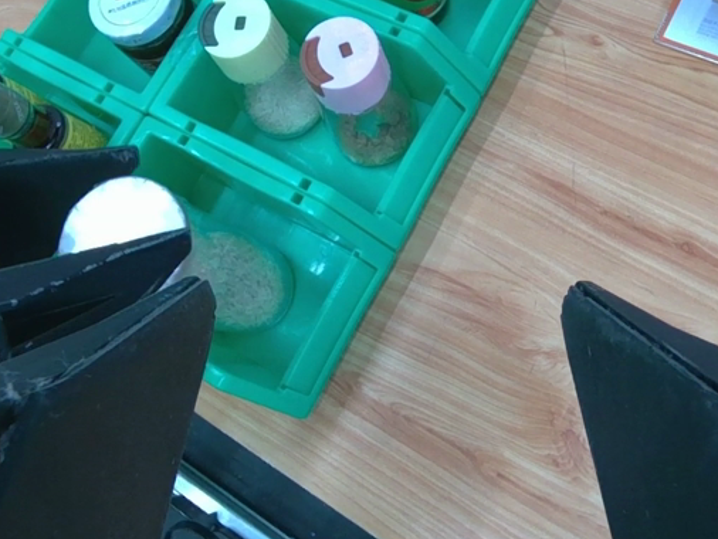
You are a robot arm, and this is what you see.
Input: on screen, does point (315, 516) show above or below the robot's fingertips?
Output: Below
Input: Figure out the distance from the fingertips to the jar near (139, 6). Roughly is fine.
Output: Roughly 334 mm
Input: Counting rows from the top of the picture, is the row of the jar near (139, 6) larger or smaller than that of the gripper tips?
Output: Smaller
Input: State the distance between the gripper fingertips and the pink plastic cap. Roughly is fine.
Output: Roughly 226 mm
